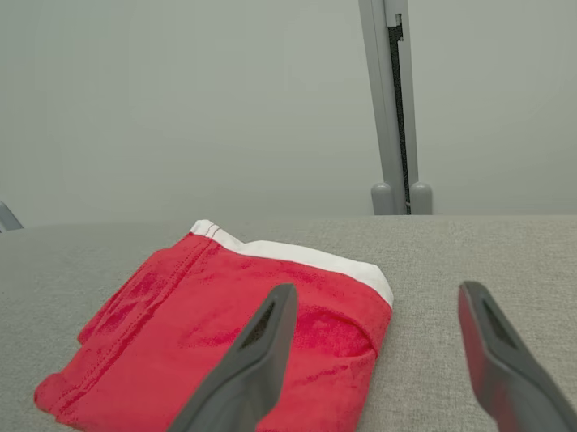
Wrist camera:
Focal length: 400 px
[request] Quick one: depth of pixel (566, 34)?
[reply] About 0.500 m
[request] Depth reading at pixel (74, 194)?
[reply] About 1.036 m
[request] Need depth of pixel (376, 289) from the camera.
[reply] About 0.248 m
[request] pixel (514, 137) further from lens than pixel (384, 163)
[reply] No
